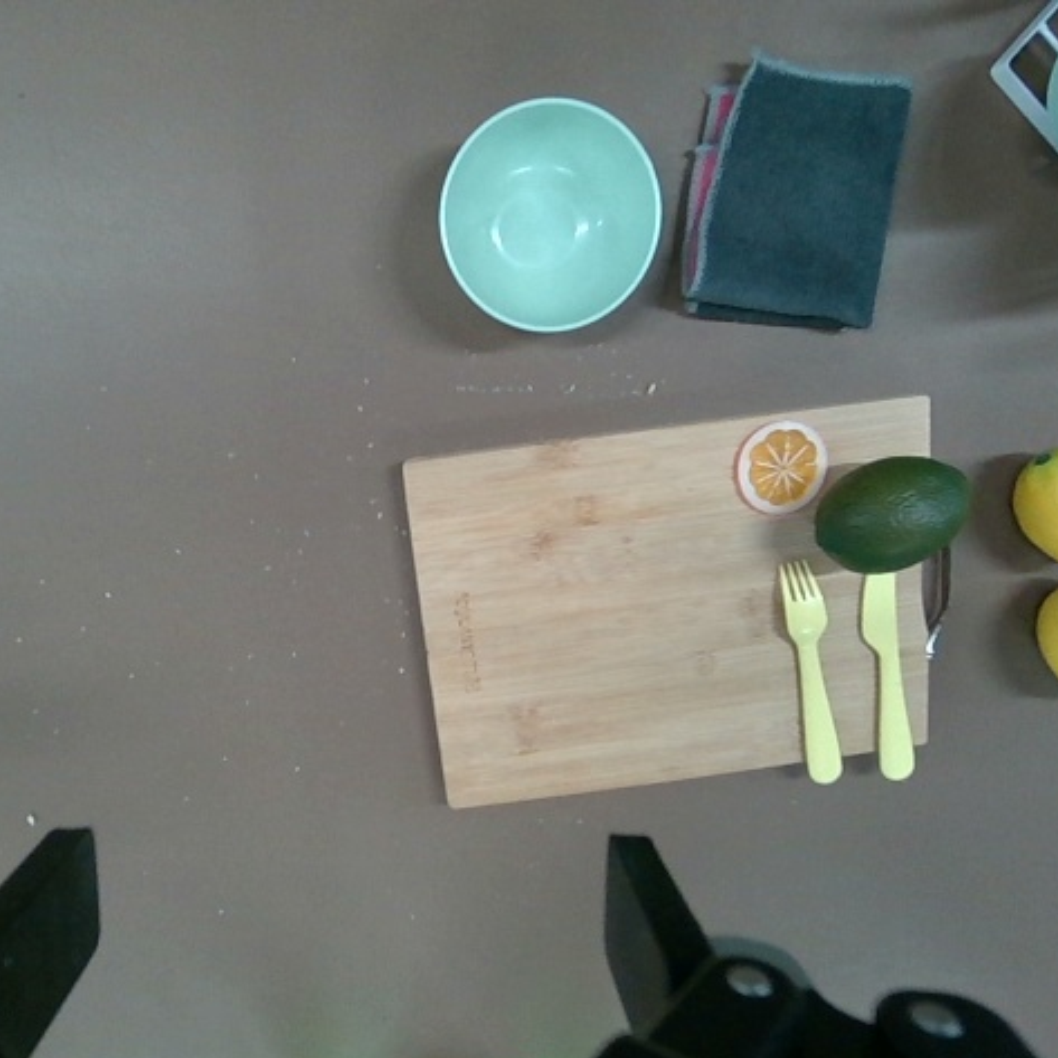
1. Grasp planning: width of the orange slice? Give it in inches. A rough figure will do.
2 inches
